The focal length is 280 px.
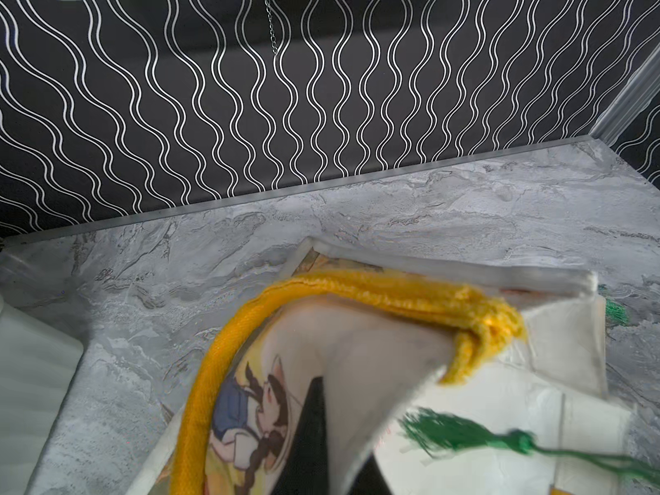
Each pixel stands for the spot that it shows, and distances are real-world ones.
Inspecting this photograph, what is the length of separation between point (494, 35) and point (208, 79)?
415 mm

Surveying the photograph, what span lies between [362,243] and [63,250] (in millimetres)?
465

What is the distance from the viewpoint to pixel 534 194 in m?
0.478

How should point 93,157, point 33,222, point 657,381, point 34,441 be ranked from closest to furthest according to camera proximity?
point 34,441
point 657,381
point 93,157
point 33,222

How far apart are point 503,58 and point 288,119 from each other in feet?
1.160

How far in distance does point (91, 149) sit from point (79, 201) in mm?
108

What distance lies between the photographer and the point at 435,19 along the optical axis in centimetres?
36.0

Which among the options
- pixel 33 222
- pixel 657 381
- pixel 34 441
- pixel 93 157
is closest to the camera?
pixel 34 441

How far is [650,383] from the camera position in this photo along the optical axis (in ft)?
1.059

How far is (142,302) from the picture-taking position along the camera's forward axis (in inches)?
15.42

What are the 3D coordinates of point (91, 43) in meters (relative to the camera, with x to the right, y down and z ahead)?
(-0.271, -0.217, 0.308)

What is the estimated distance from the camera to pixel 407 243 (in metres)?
0.432

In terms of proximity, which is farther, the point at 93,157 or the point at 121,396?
the point at 93,157

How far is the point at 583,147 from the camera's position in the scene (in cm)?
54.0

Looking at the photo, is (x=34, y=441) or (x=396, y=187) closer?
(x=34, y=441)

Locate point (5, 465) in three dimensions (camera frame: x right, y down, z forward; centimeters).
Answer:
(-29.8, 18.8, 26.8)

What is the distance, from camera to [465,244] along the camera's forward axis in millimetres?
429

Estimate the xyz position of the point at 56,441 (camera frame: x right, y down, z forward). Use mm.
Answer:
(-293, 195, 311)

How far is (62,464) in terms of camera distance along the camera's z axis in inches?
11.87

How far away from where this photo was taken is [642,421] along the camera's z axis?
1.000ft

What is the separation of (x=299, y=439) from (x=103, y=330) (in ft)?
1.395

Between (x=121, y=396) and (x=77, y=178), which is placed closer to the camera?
(x=121, y=396)

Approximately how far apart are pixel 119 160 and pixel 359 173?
1.297 feet
